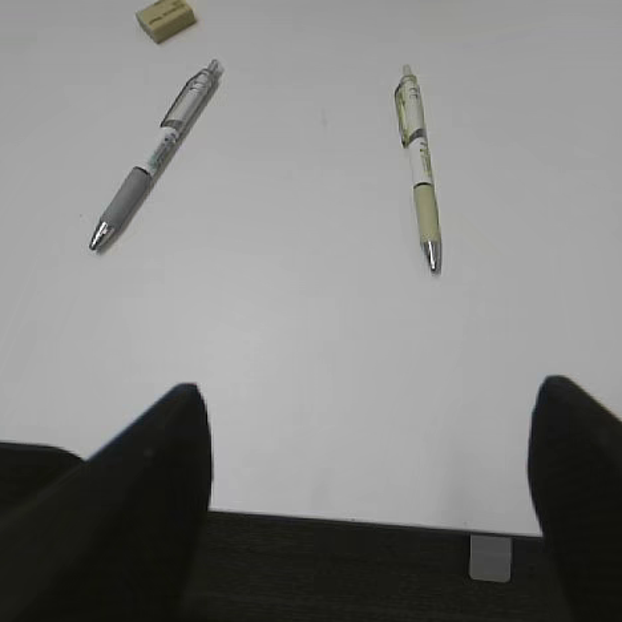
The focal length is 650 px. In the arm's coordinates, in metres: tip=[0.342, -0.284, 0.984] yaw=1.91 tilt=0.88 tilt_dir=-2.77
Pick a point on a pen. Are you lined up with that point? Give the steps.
Pen: at (198, 87)
Where the gripper would land, going straight down: (390, 590)
Offset right in the image ~ -0.108 m
Offset up in the image ~ 0.263 m
Image right, in the arm's axes = (cos(yaw), sin(yaw)) = (cos(1.91), sin(1.91)) = (-0.333, 0.943)
Image up, in the arm's axes = (-sin(yaw), cos(yaw)) = (-0.943, -0.333)
Move = offset right * image right + offset up * image up = -0.108 * (-0.333, 0.943) + 0.263 * (-0.943, -0.333) = (-0.212, -0.189) m
Target = tip + move = (0.342, -0.284) + (-0.212, -0.189) = (0.130, -0.473) m
Distance to move = sqrt((-0.212)**2 + (-0.189)**2) = 0.284 m
Lined up (within 0.02 m)? 0.284 >= 0.02, so no
